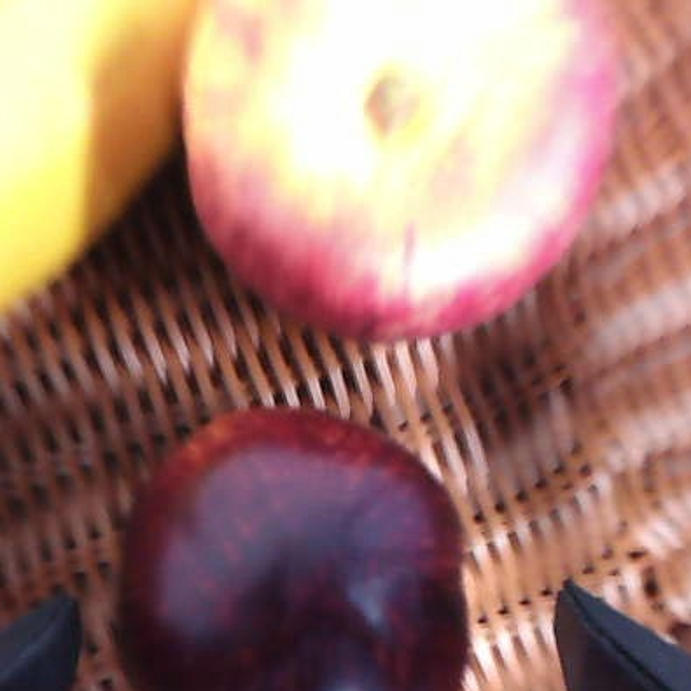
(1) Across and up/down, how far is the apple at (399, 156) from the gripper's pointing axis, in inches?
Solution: Move 0.4in right and 2.6in up.
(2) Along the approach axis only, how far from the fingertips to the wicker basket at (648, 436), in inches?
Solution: Approximately 1.9in.
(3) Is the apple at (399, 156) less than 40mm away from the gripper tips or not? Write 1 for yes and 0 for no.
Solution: 0
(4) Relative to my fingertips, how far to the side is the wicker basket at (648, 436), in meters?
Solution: Something like 0.066m right.
